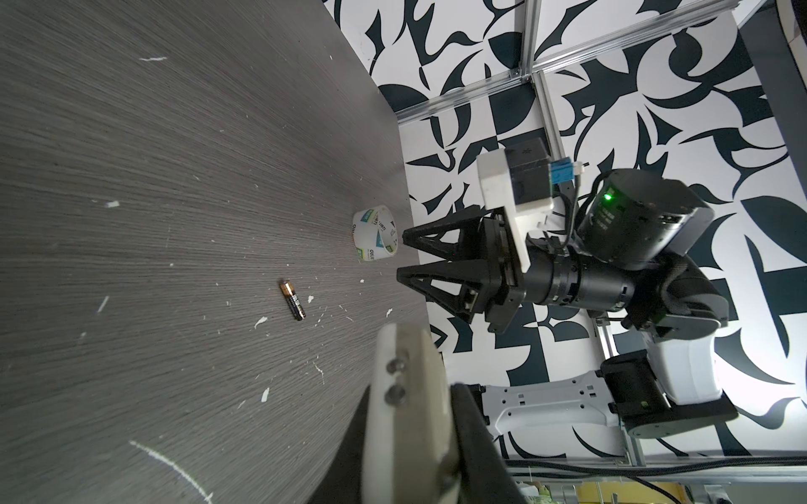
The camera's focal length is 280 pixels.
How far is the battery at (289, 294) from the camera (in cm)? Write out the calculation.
True span ≈ 4.5 cm
Edges: (283, 280), (301, 319)
Span in pixels = √((301 - 283)² + (319 - 280)²) = 43 px
Depth = focal length × true span / span in pixels = 280 × 4.5 / 43 = 29.3 cm
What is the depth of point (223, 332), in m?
0.23
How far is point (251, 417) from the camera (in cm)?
23.7
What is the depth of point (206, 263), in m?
0.22
